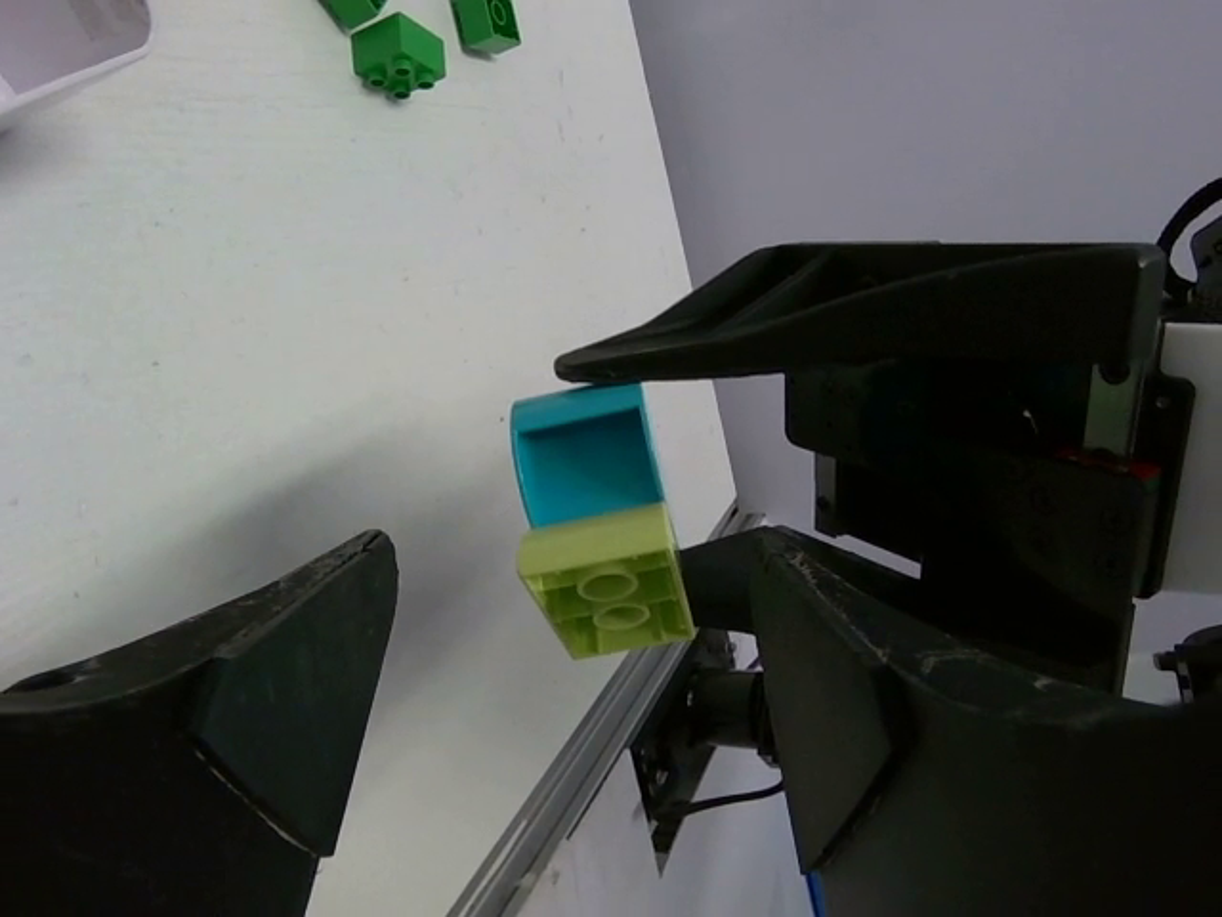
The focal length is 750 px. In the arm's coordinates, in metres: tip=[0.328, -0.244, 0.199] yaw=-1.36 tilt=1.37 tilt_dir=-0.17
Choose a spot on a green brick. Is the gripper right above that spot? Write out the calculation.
Green brick: pixel (604, 581)
Where the gripper would land: (71, 587)
Offset right in the image ≈ 0.019 m
Offset up in the image ≈ -0.004 m
Image right, in the arm's axes = (cos(yaw), sin(yaw)) = (cos(-1.36), sin(-1.36)) = (0.209, -0.978)
Image up, in the arm's axes = (-sin(yaw), cos(yaw)) = (0.978, 0.209)
Move = offset right · image right + offset up · image up = 0.019 · (0.209, -0.978) + (-0.004) · (0.978, 0.209) = (0.000, -0.019) m
Goal = tip + move = (0.328, -0.244) + (0.000, -0.019) = (0.328, -0.263) m
Distance to move = √(0.000² + (-0.019)²) = 0.019 m
Lined up (within 0.02 m)? 0.019 < 0.02, so yes
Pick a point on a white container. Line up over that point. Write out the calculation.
White container: pixel (62, 46)
Where the gripper would land: (71, 587)
Offset right in the image ≈ -0.049 m
Offset up in the image ≈ 0.148 m
Image right, in the arm's axes = (cos(yaw), sin(yaw)) = (cos(-1.36), sin(-1.36)) = (0.209, -0.978)
Image up, in the arm's axes = (-sin(yaw), cos(yaw)) = (0.978, 0.209)
Move = offset right · image right + offset up · image up = -0.049 · (0.209, -0.978) + 0.148 · (0.978, 0.209) = (0.135, 0.079) m
Goal = tip + move = (0.328, -0.244) + (0.135, 0.079) = (0.463, -0.165) m
Distance to move = √(0.135² + 0.079²) = 0.156 m
Lined up before the move (within 0.02 m)? 0.156 ≥ 0.02, so no
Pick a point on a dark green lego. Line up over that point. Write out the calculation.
Dark green lego: pixel (396, 52)
Where the gripper would land: (71, 587)
Offset right in the image ≈ 0.078 m
Offset up in the image ≈ 0.253 m
Image right, in the arm's axes = (cos(yaw), sin(yaw)) = (cos(-1.36), sin(-1.36)) = (0.209, -0.978)
Image up, in the arm's axes = (-sin(yaw), cos(yaw)) = (0.978, 0.209)
Move = offset right · image right + offset up · image up = 0.078 · (0.209, -0.978) + 0.253 · (0.978, 0.209) = (0.264, -0.023) m
Goal = tip + move = (0.328, -0.244) + (0.264, -0.023) = (0.592, -0.267) m
Distance to move = √(0.264² + (-0.023)²) = 0.265 m
Lined up before the move (within 0.02 m)? 0.265 ≥ 0.02, so no
